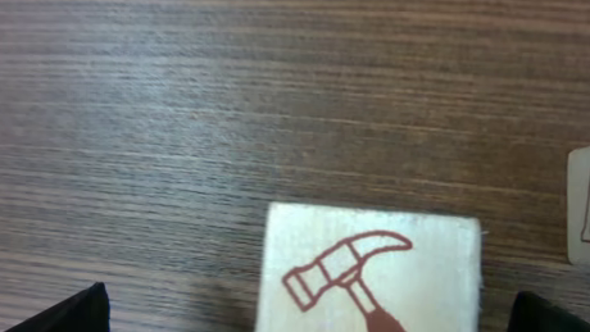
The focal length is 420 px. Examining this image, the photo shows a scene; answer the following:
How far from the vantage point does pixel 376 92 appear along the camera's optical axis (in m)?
0.121

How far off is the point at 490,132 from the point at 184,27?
0.100 metres

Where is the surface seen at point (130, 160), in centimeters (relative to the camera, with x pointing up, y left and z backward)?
(0.2, 5.2, -13.3)

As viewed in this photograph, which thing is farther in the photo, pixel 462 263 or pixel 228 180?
pixel 228 180

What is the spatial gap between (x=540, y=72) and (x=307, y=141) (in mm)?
68

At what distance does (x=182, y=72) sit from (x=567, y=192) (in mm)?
117

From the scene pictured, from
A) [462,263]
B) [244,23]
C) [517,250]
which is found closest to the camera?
[462,263]

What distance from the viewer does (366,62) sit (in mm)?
123

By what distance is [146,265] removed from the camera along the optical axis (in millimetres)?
127

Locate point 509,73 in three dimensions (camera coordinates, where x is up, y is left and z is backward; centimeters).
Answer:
(2.6, -6.1, -11.5)

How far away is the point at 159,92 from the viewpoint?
0.134 metres

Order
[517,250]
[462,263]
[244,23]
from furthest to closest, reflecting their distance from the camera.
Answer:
1. [244,23]
2. [517,250]
3. [462,263]

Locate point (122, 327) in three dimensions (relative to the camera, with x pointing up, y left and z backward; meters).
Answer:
(-0.048, 0.051, -0.126)

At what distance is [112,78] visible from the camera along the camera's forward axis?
138 mm

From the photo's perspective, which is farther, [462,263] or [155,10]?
[155,10]

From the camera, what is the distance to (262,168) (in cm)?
12.4

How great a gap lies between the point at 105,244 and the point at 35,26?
0.082m

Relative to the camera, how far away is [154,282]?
0.126m

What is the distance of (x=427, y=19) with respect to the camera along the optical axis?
12.1 cm

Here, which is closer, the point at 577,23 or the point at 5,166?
the point at 577,23

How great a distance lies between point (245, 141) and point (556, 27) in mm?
95

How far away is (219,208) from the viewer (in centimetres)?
12.5

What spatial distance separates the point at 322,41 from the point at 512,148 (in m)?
0.063
